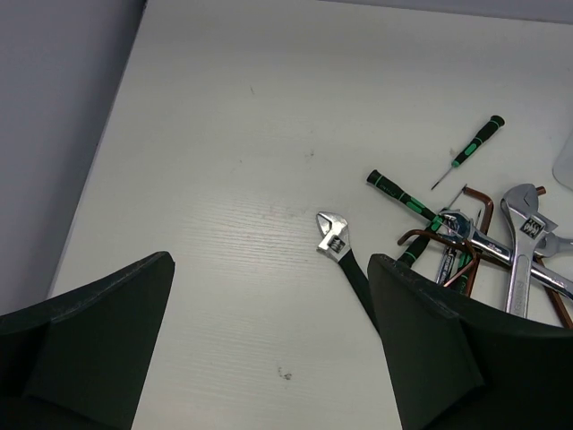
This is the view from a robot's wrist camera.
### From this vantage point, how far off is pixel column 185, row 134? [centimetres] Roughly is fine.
The range from the camera to pixel column 185, row 134 is 47 centimetres.

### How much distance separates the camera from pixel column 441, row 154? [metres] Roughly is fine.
From the viewpoint of this photo, pixel column 441, row 154 is 0.46 metres away.

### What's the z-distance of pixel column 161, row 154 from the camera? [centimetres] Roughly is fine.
Looking through the camera, pixel column 161, row 154 is about 46 centimetres away.

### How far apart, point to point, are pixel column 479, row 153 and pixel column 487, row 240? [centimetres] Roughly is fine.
The direct distance between pixel column 479, row 153 and pixel column 487, row 240 works out to 13 centimetres.

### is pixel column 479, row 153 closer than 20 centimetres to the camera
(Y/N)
N

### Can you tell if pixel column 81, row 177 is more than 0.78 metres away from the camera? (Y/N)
N

